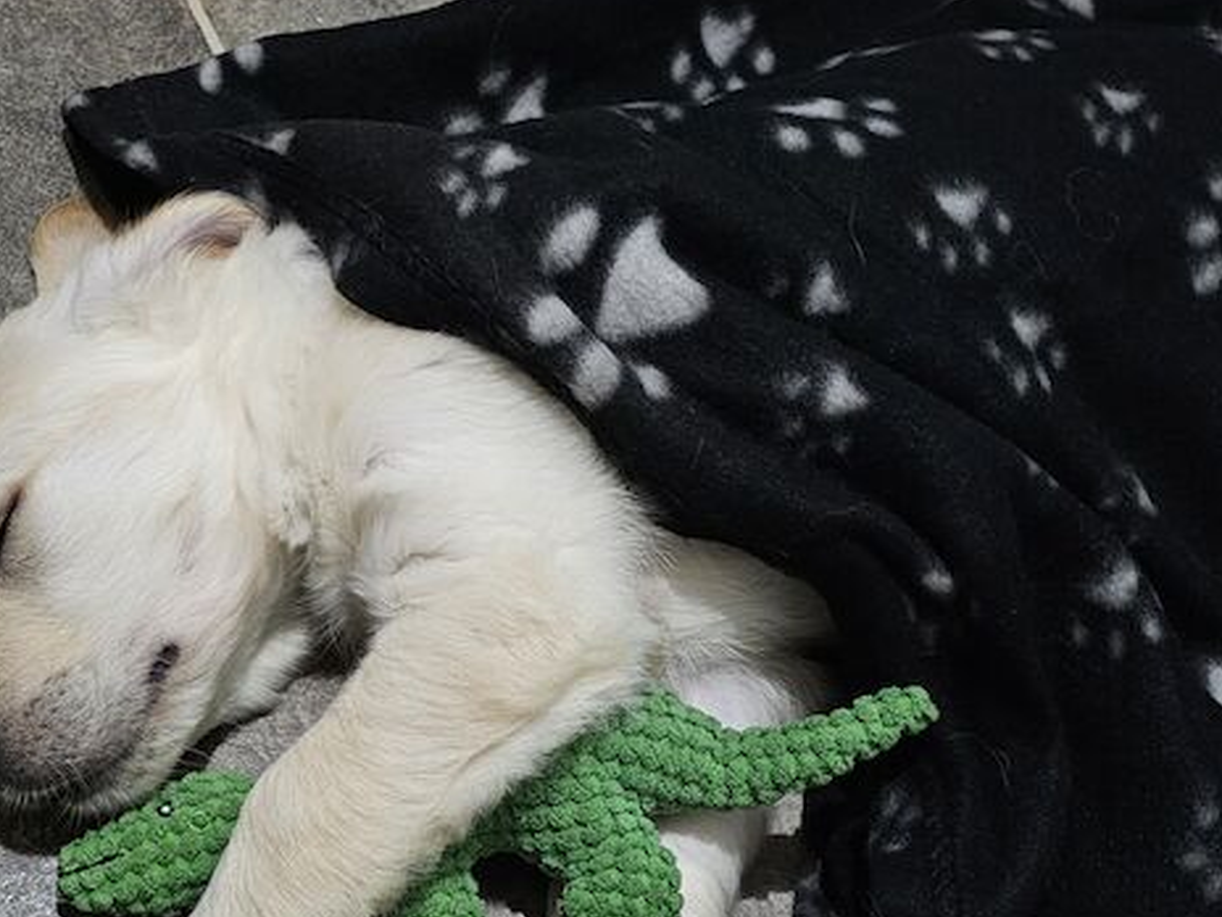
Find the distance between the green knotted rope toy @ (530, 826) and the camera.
26.6 in or so.
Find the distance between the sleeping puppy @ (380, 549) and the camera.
26.7 in or so.
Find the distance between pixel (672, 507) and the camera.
26.6 in or so.
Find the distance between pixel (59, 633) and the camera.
26.6 in or so.
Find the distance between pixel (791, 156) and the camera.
28.0 in or so.
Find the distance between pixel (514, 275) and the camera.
26.5 in or so.
